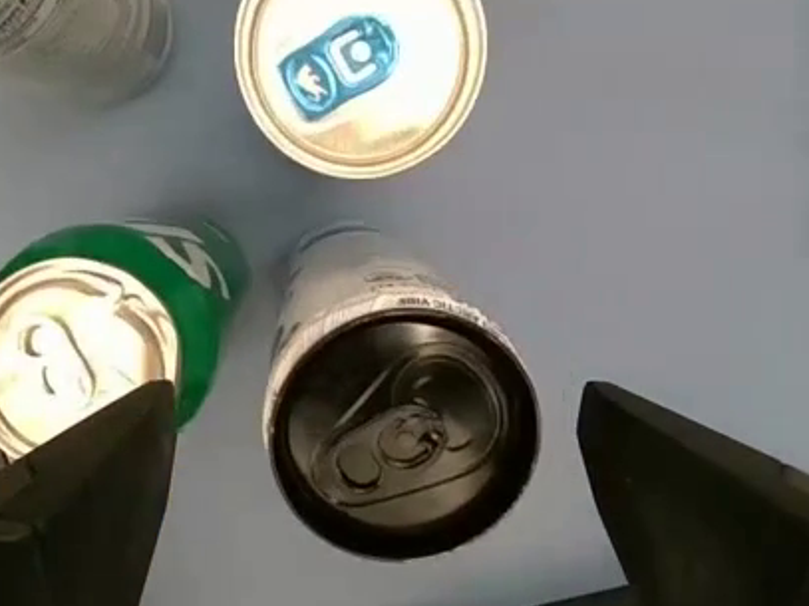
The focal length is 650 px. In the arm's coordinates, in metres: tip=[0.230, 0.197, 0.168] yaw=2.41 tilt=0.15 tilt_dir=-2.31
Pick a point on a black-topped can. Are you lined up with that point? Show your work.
Black-topped can: pixel (400, 428)
Going straight down, the gripper lands at: (376, 379)
Offset right in the picture ≈ 0.005 m
Offset up in the picture ≈ -0.010 m
Picture right, in the arm's axes = (cos(yaw), sin(yaw)) = (cos(2.41), sin(2.41)) = (-0.744, 0.668)
Picture up, in the arm's axes = (-sin(yaw), cos(yaw)) = (-0.668, -0.744)
Move = offset right × picture right + offset up × picture up = 0.005 × (-0.744, 0.668) + (-0.010) × (-0.668, -0.744) = (0.003, 0.011) m
Target = tip + move = (0.230, 0.197) + (0.003, 0.011) = (0.233, 0.208) m
Length of the move = √(0.003² + 0.011²) = 0.011 m
Lined up (within 0.02 m)? 0.011 < 0.02, so yes
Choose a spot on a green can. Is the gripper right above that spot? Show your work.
Green can: pixel (80, 346)
Going straight down, the gripper lands at: (376, 379)
Offset right in the picture ≈ -0.066 m
Offset up in the picture ≈ -0.001 m
Picture right, in the arm's axes = (cos(yaw), sin(yaw)) = (cos(2.41), sin(2.41)) = (-0.744, 0.668)
Picture up, in the arm's axes = (-sin(yaw), cos(yaw)) = (-0.668, -0.744)
Move = offset right × picture right + offset up × picture up = -0.066 × (-0.744, 0.668) + (-0.001) × (-0.668, -0.744) = (0.050, -0.043) m
Target = tip + move = (0.230, 0.197) + (0.050, -0.043) = (0.280, 0.154) m
Length of the move = √(0.050² + (-0.043)²) = 0.066 m
Lined up (within 0.02 m)? 0.066 ≥ 0.02, so no
